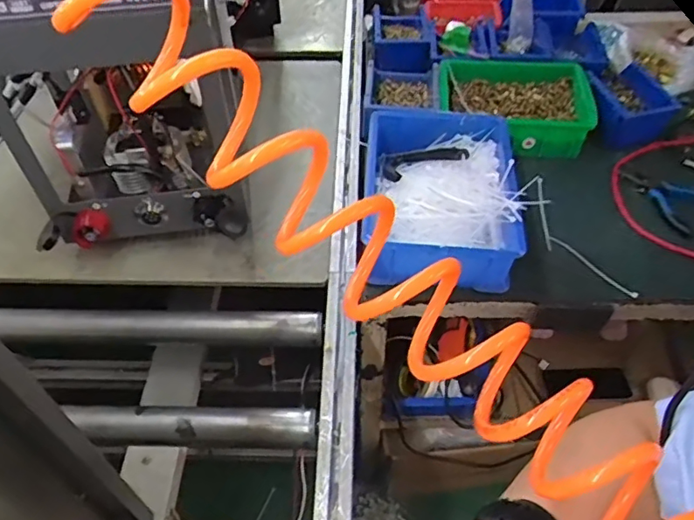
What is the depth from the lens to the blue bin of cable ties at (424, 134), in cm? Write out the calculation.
Opposite edges: (460, 113), (460, 287)
Real size across the line of sight ≈ 25.0 cm
Size in pixels = 287 − 113 = 174 px
Focal length ≈ 560 px
Depth = focal length × real size ÷ size in pixels = 560 × 25.0 ÷ 174 = 80.5 cm
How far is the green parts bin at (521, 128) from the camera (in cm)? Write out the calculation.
Opposite edges: (439, 106), (597, 112)
Real size across the line of sight ≈ 25.5 cm
Size in pixels = √((597 − 439)² + (112 − 106)²) = 158 px
Depth = focal length × real size ÷ size in pixels = 560 × 25.5 ÷ 158 = 90.4 cm
